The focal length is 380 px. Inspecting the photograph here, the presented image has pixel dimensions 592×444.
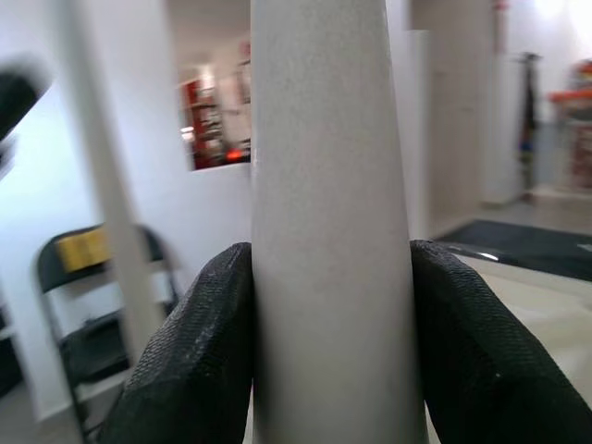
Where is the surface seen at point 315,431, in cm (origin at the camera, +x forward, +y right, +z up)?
(6.9, 0.4, -4.0)

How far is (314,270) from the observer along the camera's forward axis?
0.236 feet

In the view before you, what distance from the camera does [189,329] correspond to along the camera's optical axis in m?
0.060

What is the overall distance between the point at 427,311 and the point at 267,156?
0.145 ft

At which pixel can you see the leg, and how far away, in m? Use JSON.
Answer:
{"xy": [328, 232], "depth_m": 0.072}

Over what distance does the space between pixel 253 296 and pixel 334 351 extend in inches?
0.75

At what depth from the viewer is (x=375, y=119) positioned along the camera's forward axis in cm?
7.6

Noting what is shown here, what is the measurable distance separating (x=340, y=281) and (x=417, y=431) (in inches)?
1.27

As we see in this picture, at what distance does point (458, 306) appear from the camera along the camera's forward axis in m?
0.065

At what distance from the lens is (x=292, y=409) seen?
0.229ft

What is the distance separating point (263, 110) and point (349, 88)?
0.059 ft

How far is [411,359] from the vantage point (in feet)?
0.241

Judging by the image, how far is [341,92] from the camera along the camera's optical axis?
75 millimetres

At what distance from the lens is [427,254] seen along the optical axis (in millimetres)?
79

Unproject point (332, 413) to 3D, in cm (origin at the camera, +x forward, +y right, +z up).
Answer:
(6.9, 0.7, -3.7)
